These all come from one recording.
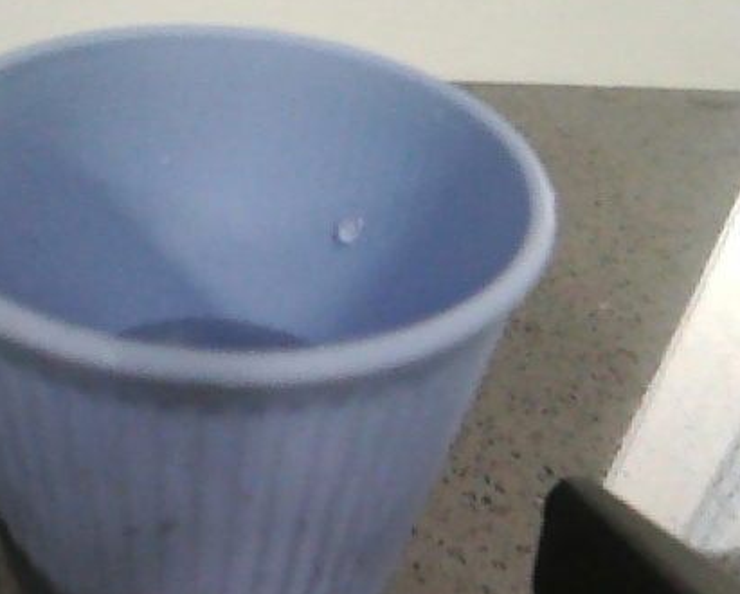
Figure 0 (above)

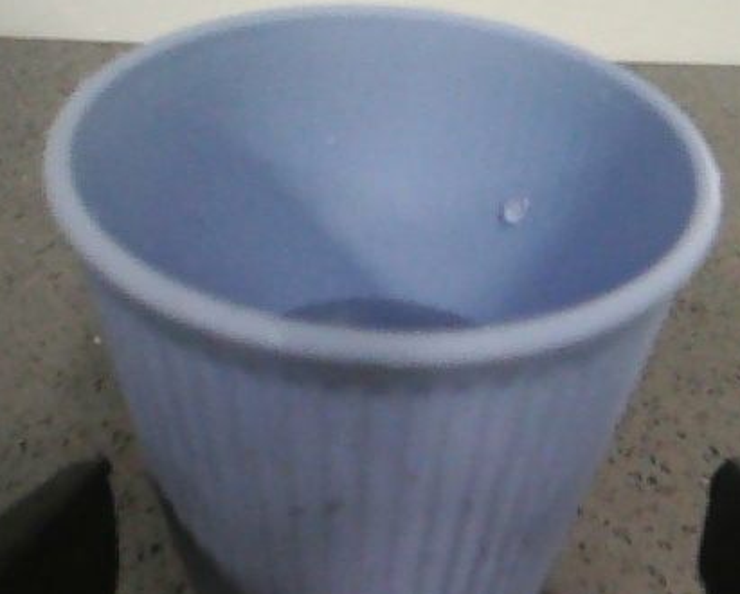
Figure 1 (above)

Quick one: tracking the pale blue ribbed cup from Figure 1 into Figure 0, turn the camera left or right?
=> left
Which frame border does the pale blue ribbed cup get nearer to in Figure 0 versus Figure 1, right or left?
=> left
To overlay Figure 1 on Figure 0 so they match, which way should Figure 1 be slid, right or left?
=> left
